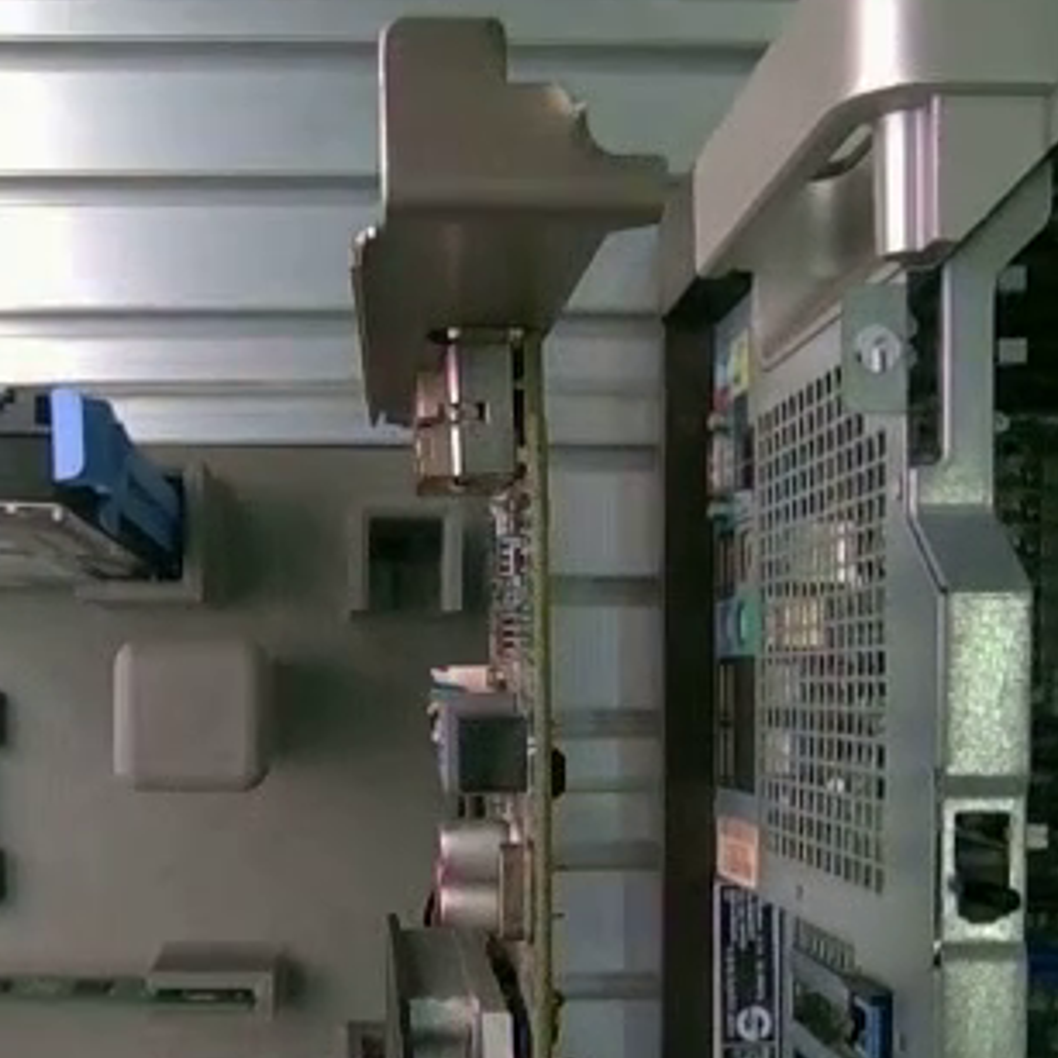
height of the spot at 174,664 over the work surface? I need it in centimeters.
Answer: 14.5 cm
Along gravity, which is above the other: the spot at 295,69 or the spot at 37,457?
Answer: The spot at 37,457
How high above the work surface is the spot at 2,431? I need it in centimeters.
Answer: 15.5 cm
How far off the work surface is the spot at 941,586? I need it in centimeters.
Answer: 16.6 cm
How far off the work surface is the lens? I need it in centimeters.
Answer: 40.8 cm
